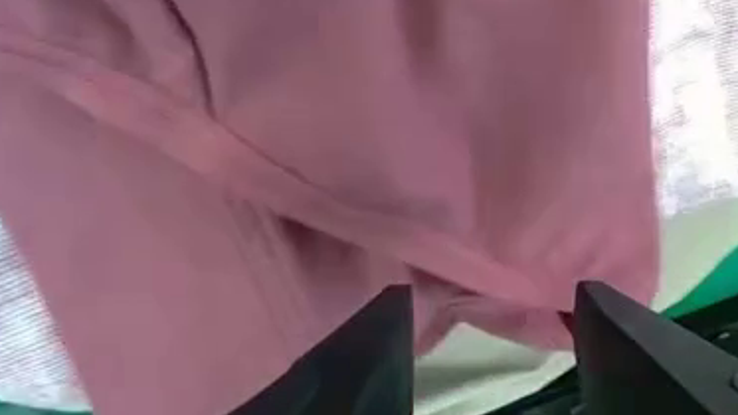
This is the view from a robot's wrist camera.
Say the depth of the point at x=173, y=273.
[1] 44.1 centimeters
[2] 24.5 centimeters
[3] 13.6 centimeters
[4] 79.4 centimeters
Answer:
[3] 13.6 centimeters
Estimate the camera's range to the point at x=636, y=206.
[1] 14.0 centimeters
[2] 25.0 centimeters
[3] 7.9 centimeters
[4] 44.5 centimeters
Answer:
[1] 14.0 centimeters
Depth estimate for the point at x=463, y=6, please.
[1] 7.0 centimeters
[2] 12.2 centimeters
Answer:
[2] 12.2 centimeters
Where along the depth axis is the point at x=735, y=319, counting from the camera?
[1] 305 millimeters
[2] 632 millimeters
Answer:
[1] 305 millimeters
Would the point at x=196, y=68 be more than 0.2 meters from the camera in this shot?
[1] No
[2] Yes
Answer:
[1] No
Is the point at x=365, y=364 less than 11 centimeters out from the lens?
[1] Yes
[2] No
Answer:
[1] Yes
